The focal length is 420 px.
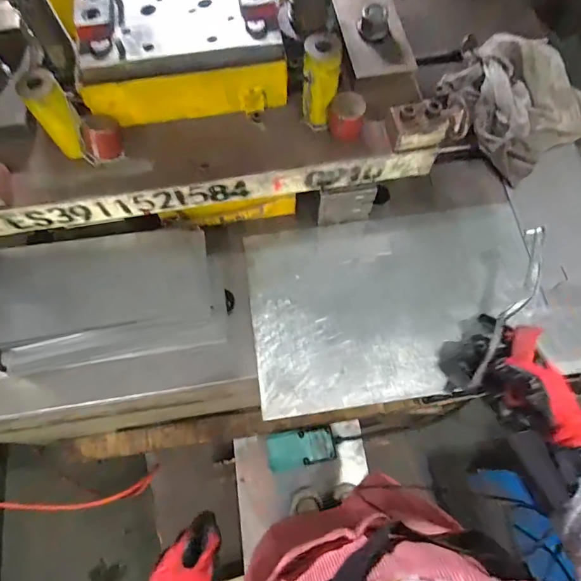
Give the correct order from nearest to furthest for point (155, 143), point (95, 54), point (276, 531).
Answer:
point (95, 54)
point (155, 143)
point (276, 531)

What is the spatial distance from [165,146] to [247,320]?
251mm

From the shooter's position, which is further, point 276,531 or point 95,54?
point 276,531

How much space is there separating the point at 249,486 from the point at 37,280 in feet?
3.272

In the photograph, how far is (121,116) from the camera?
1.639ft

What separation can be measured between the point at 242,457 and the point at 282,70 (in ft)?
3.693

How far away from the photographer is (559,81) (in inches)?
26.21

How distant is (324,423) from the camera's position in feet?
4.292

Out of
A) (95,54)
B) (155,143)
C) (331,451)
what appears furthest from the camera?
(331,451)

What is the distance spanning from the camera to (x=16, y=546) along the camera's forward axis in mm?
1384

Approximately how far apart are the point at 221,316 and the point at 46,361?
23.4cm

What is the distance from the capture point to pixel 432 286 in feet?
1.996

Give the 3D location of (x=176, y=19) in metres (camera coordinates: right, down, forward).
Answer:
(-0.129, -0.305, 0.474)

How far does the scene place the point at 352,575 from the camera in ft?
1.285

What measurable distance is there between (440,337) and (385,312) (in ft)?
0.262

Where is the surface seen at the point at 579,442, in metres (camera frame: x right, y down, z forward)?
(0.281, 0.148, 0.409)

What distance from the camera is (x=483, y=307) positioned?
582 millimetres

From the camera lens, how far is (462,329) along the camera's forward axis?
0.571 m

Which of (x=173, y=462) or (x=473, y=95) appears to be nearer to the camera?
(x=473, y=95)

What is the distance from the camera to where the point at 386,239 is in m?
0.629

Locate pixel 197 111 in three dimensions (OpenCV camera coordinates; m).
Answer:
(-0.115, -0.222, 0.520)

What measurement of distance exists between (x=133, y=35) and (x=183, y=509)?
1.279m
